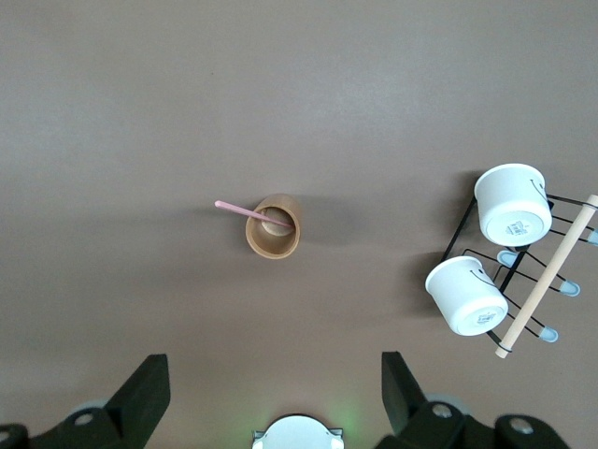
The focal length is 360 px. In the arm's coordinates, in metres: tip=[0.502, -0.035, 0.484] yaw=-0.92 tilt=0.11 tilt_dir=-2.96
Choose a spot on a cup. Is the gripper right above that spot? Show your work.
Cup: pixel (273, 240)
Where the gripper would land: (305, 202)
Gap right in the picture ≈ -0.051 m
Gap up in the picture ≈ -0.053 m
Picture right, in the arm's axes = (cos(yaw), sin(yaw)) = (cos(-0.92), sin(-0.92)) = (0.606, -0.796)
Picture up, in the arm's axes = (-sin(yaw), cos(yaw)) = (0.796, 0.606)
Move = gap right × picture right + gap up × picture up = -0.051 × (0.606, -0.796) + (-0.053) × (0.796, 0.606) = (-0.073, 0.008) m
Target = tip + move = (0.502, -0.035) + (-0.073, 0.008) = (0.429, -0.027) m
Distance to move = √((-0.073)² + 0.008²) = 0.073 m
Lined up (within 0.02 m)? 0.073 ≥ 0.02, so no
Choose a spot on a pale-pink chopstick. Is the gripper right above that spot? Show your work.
Pale-pink chopstick: pixel (220, 205)
Where the gripper would land: (305, 202)
Gap right in the picture ≈ -0.103 m
Gap up in the picture ≈ 0.023 m
Picture right, in the arm's axes = (cos(yaw), sin(yaw)) = (cos(-0.92), sin(-0.92)) = (0.606, -0.796)
Picture up, in the arm's axes = (-sin(yaw), cos(yaw)) = (0.796, 0.606)
Move = gap right × picture right + gap up × picture up = -0.103 × (0.606, -0.796) + 0.023 × (0.796, 0.606) = (-0.044, 0.096) m
Target = tip + move = (0.502, -0.035) + (-0.044, 0.096) = (0.458, 0.061) m
Distance to move = √((-0.044)² + 0.096²) = 0.106 m
Lined up (within 0.02 m)? 0.106 ≥ 0.02, so no
